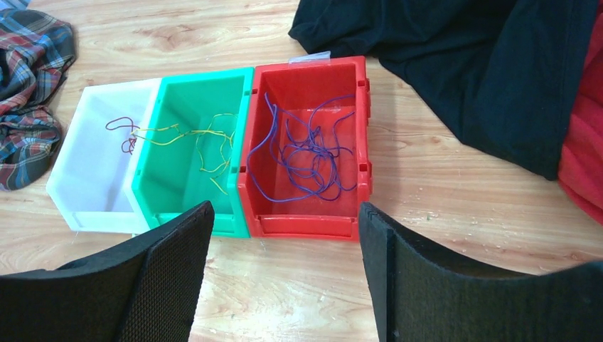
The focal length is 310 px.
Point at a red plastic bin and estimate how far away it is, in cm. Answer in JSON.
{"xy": [302, 85], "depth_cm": 34.7}
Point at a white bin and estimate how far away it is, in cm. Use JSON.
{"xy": [89, 184], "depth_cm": 39.2}
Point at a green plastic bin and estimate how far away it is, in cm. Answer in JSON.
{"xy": [172, 185], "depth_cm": 36.7}
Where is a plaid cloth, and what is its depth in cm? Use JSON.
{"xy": [36, 37], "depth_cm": 54.6}
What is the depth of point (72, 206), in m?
0.368
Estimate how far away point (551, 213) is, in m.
0.285
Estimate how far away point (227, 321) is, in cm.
32.2
